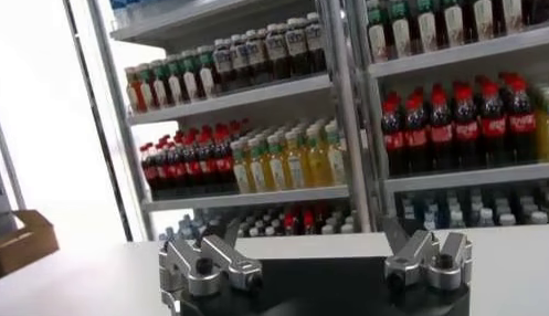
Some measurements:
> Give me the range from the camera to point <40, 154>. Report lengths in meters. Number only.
2.702
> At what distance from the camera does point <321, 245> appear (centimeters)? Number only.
63.3
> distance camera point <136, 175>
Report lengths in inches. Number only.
94.5
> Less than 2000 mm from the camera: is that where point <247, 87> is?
yes
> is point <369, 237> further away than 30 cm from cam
yes
